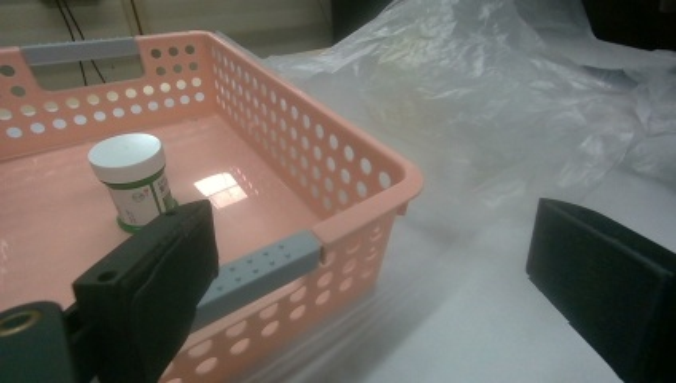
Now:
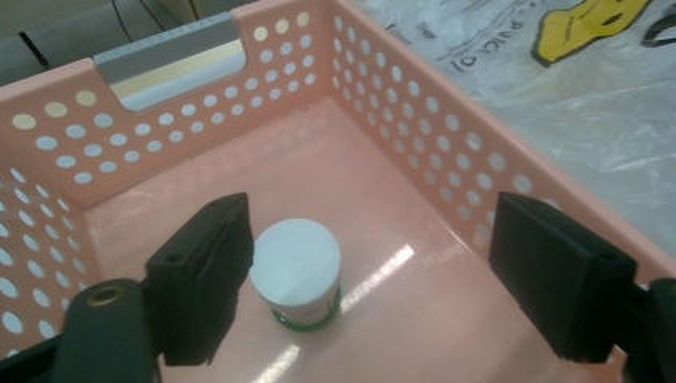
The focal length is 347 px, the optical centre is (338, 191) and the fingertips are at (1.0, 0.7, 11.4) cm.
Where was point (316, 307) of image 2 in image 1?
[141, 189]
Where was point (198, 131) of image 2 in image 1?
[100, 120]
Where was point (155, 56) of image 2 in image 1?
[69, 52]
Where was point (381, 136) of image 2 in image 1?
[248, 134]
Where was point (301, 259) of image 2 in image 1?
[131, 149]
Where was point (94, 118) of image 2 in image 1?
[10, 89]
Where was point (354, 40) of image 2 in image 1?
[227, 64]
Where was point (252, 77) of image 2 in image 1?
[149, 85]
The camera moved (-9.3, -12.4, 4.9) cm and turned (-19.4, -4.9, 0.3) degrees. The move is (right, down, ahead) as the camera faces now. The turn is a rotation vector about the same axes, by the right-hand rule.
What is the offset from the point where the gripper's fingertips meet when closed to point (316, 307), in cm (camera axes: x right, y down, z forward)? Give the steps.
Same point in image 1: (141, 189)
Lens distortion: small
Without the rotation = (141, 189) rotated by (19.4, 4.9, -0.3) degrees = (168, 70)
Shift in y = 70 - 307 = -237 px
Pixels from centre = 70 - 191 = -121 px
Depth = (focal length * move down - pixels from centre * move ahead) / shift = (347 * (-12.4) - (-121) * 4.9) / (-237) = (-4302.8 - (-592.9)) / (-237) = -3709.9 / (-237) = 15.7 cm
Right of the camera = (x - centre x) * depth / focal length = (316 - 338) * 15.7 / 347 = -1.0 cm
Down from the camera = (y - centre y) * depth / focal length = (307 - 191) * 15.7 / 347 = 5.2 cm
From the fingertips = (right, down, depth) - fingertips = (-1.0, 5.2, 15.7) - (1.0, 0.7, 11.4) = (-2.0, 4.5, 4.3) cm
Is that point where the fingertips would close? no
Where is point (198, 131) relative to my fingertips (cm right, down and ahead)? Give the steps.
Same point in image 1: (100, 120)
Lens distortion: small
Without the rotation = (100, 120) rotated by (19.4, 4.9, -0.3) degrees = (112, -7)
Shift in y = -7 - 131 = -138 px
Pixels from centre = -7 - 191 = -198 px
Depth = (focal length * move down - pixels from centre * move ahead) / shift = (347 * (-12.4) - (-198) * 4.9) / (-138) = (-4302.8 - (-970.2)) / (-138) = -3332.6 / (-138) = 24.1 cm
Right of the camera = (x - centre x) * depth / focal length = (198 - 338) * 24.1 / 347 = -9.7 cm
Down from the camera = (y - centre y) * depth / focal length = (131 - 191) * 24.1 / 347 = -4.2 cm
From the fingertips = (right, down, depth) - fingertips = (-9.7, -4.2, 24.1) - (1.0, 0.7, 11.4) = (-10.7, -4.9, 12.7) cm
Is that point where the fingertips would close? no
